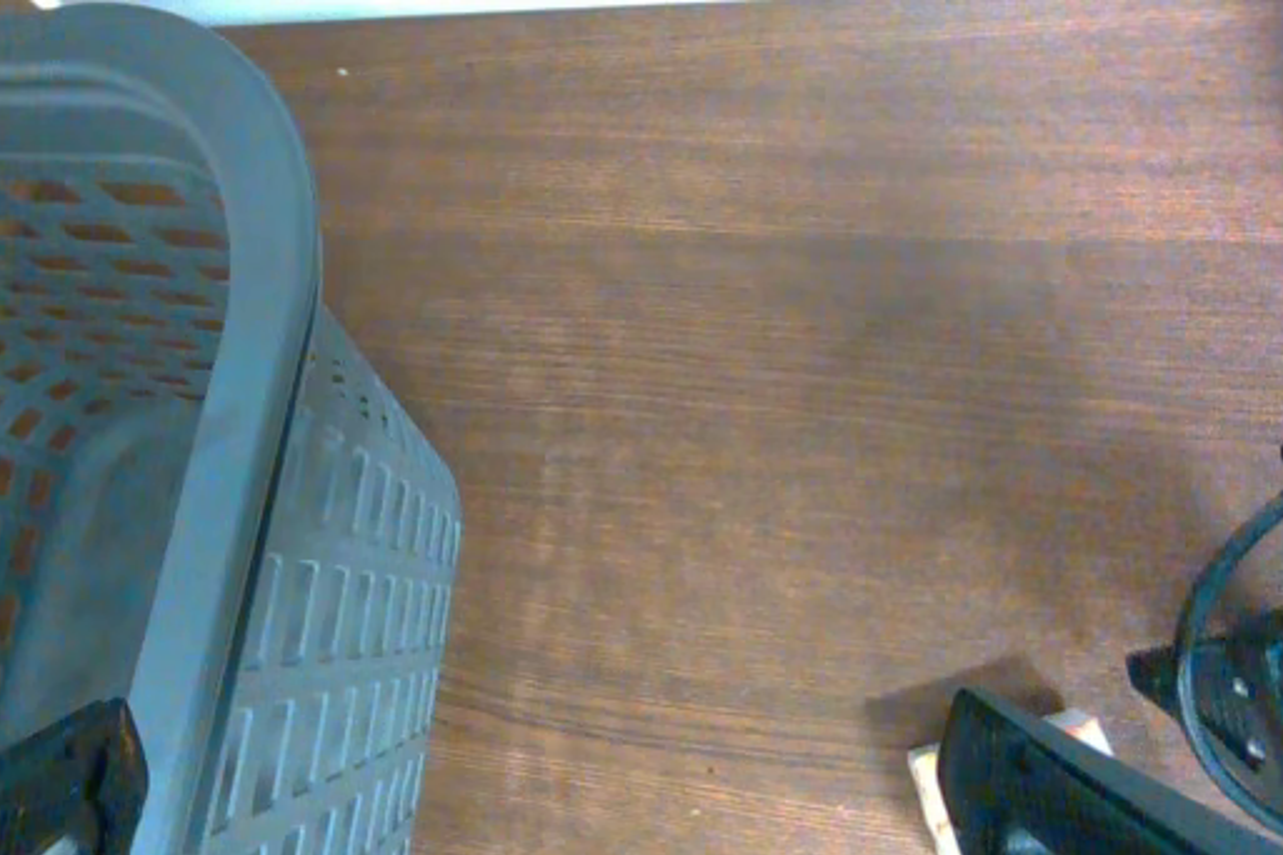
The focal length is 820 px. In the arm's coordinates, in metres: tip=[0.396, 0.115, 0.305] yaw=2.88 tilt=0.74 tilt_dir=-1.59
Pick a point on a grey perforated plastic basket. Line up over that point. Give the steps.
Grey perforated plastic basket: at (53, 358)
Where the gripper would land: (682, 683)
Error right in the image ≈ -0.286 m
Error up in the image ≈ 0.147 m
Image right, in the arm's axes = (cos(yaw), sin(yaw)) = (cos(2.88), sin(2.88)) = (-0.966, 0.259)
Image up, in the arm's axes = (-sin(yaw), cos(yaw)) = (-0.259, -0.966)
Move = error right × image right + error up × image up = -0.286 × (-0.966, 0.259) + 0.147 × (-0.259, -0.966) = (0.238, -0.216) m
New position = tip + move = (0.396, 0.115) + (0.238, -0.216) = (0.634, -0.101) m
Length of the move = √(0.238² + (-0.216)²) = 0.321 m
Lined up already (within 0.02 m)? 0.321 ≥ 0.02, so no
